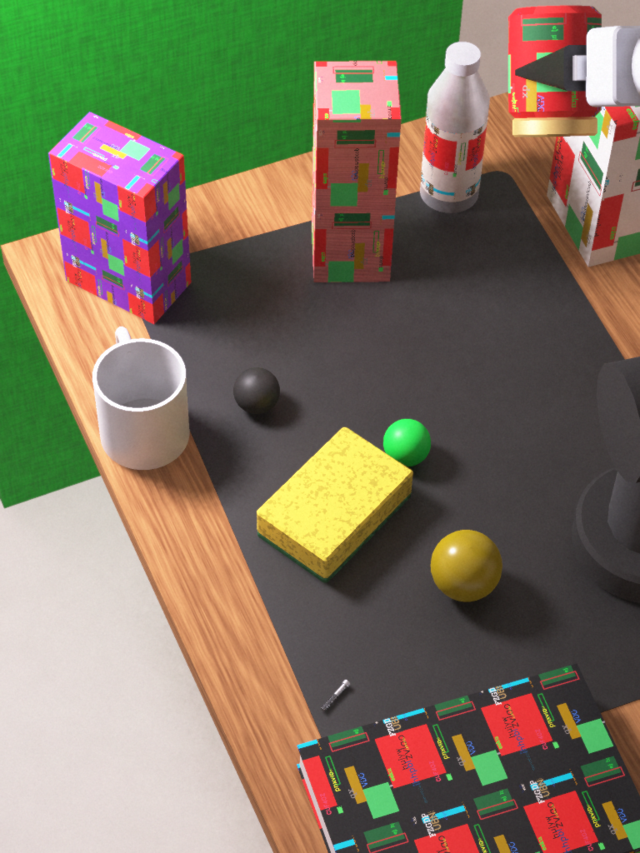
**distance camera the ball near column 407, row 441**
1.55 metres

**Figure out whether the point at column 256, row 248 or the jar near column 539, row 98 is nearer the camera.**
the jar near column 539, row 98

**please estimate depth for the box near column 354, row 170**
1.58 metres

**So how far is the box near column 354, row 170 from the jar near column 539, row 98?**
0.18 metres

